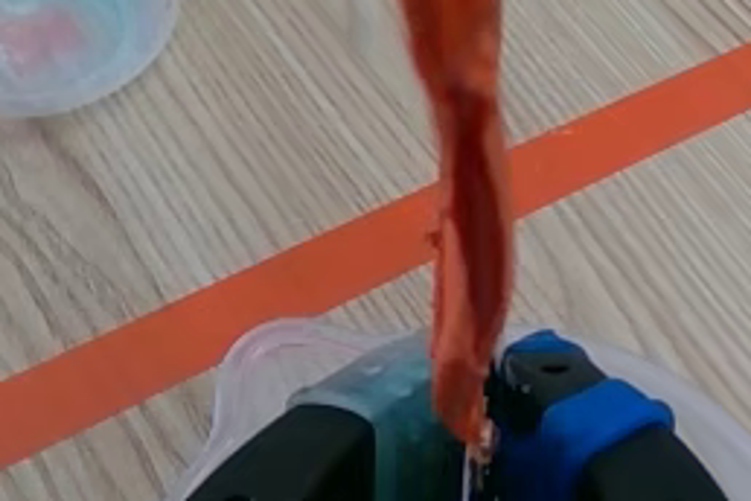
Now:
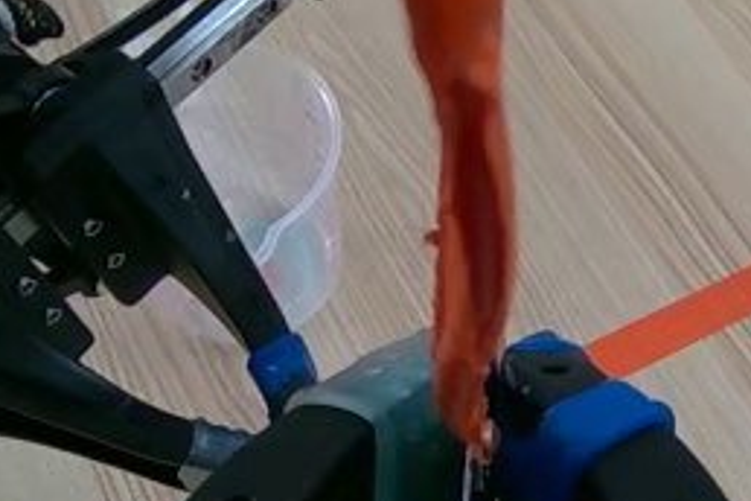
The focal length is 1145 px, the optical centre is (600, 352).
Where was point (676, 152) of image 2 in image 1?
out of view
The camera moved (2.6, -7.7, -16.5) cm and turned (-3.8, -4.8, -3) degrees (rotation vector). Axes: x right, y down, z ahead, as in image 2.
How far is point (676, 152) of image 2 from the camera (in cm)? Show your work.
Same point in image 1: out of view, so can't triangulate
Depth by eye ≈ 50.5 cm
